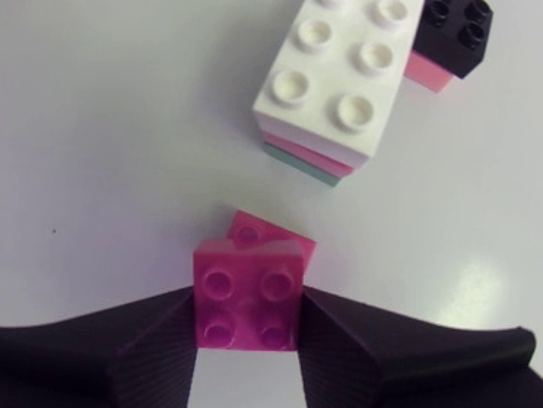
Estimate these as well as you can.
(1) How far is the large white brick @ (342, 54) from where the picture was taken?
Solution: 76 mm
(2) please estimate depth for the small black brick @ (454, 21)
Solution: 101 mm
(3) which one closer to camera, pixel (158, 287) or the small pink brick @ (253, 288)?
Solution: The small pink brick @ (253, 288)
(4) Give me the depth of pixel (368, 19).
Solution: 76 mm
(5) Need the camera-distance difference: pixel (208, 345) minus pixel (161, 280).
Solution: -44 mm
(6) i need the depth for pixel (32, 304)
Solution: 143 mm
